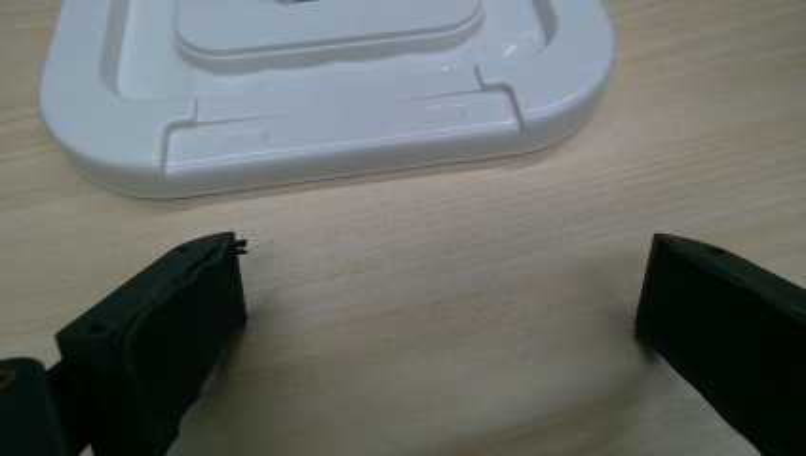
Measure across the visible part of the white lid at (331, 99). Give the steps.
Actual size ~ 16.0 cm
Opposite edges: (40, 99), (597, 99)
Size in the image = 597 - 40 = 557 px
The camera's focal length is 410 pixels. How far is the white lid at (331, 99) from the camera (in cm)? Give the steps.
Distance from the camera = focal length * actual size / size in the image = 410 * 16.0 / 557 = 11.8 cm
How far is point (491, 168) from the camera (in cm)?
11.9
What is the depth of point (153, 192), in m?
0.112
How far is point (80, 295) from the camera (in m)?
0.103
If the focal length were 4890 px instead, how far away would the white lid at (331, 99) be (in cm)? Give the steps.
Distance from the camera = focal length * actual size / size in the image = 4890 * 16.0 / 557 = 140.5 cm
